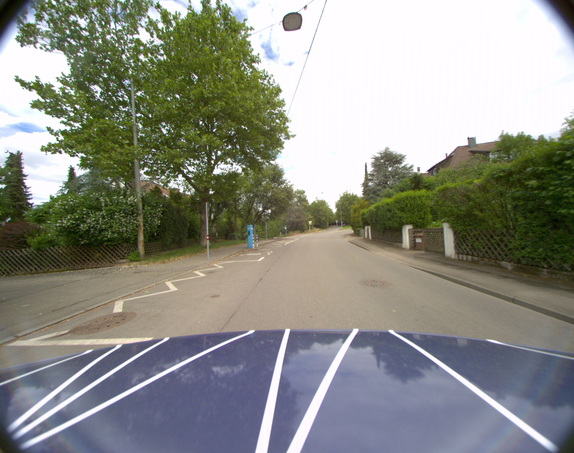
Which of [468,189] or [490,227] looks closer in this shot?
[490,227]

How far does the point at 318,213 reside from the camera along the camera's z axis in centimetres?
7621

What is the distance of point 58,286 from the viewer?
659cm

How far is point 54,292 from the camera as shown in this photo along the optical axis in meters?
5.96

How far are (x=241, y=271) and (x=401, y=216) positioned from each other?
9789mm

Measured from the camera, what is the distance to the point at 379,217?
15.4 m

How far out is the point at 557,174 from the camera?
4342 millimetres

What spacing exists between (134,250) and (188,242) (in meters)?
6.77

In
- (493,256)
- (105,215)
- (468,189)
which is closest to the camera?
(493,256)

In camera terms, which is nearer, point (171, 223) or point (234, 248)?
point (171, 223)

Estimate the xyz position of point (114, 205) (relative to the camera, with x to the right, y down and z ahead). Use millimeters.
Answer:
(-7578, -996, 8795)

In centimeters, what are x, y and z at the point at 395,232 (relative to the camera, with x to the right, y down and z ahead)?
(708, 25, 1325)

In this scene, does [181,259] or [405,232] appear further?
[405,232]

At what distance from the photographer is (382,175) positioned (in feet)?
111

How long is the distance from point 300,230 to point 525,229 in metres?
51.1

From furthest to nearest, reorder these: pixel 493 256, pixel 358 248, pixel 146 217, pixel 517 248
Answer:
pixel 358 248
pixel 146 217
pixel 493 256
pixel 517 248

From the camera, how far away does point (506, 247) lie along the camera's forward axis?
19.0 feet

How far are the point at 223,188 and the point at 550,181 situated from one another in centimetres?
1357

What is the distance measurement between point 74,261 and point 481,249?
52.9 feet

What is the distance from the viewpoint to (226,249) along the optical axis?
14933 millimetres

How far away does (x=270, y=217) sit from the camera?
1227 inches

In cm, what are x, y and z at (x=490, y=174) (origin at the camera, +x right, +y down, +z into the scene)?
(577, -155, 575)

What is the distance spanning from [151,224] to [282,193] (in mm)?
18319
